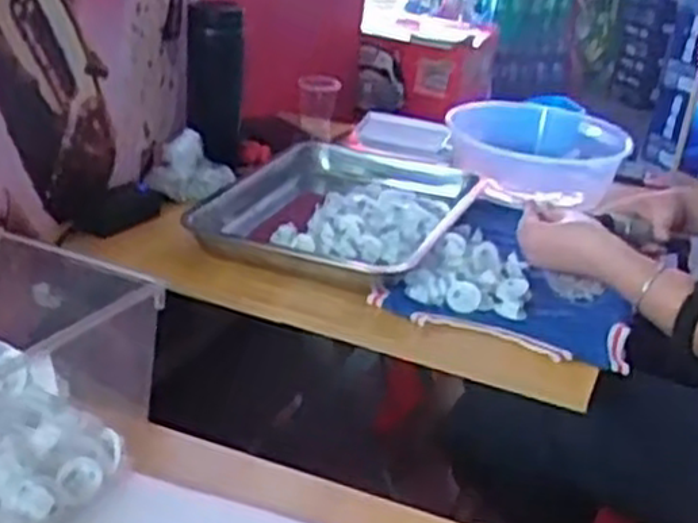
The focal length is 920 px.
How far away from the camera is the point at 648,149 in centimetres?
252.0

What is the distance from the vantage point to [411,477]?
1.224 meters

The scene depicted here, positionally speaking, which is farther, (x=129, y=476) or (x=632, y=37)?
(x=632, y=37)

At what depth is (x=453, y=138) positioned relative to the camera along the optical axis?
1265 mm

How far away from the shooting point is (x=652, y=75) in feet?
9.041

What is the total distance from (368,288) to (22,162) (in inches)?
15.06

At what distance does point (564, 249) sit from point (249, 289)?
0.325 metres

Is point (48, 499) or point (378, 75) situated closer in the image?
point (48, 499)

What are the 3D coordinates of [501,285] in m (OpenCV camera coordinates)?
(0.158, 0.026, 0.978)

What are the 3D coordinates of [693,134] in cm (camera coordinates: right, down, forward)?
(87.6, -32.0, 244.7)

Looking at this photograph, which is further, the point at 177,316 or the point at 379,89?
the point at 379,89

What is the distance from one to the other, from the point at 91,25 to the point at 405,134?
45.7 cm

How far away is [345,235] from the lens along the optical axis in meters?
1.052

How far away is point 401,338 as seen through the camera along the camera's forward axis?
89.9 centimetres

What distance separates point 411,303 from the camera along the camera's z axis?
95.5cm

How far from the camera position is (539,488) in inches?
39.68

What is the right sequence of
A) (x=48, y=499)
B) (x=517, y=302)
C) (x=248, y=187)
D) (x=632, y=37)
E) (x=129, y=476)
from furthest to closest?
(x=632, y=37)
(x=248, y=187)
(x=517, y=302)
(x=129, y=476)
(x=48, y=499)

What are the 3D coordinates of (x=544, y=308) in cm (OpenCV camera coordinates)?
(20.2, 5.0, 97.1)

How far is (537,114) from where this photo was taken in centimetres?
134.2

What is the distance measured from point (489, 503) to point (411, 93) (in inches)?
34.18

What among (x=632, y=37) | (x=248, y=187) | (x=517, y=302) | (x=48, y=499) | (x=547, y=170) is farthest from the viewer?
(x=632, y=37)

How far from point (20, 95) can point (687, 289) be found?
0.686 metres

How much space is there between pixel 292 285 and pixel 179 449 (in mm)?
281
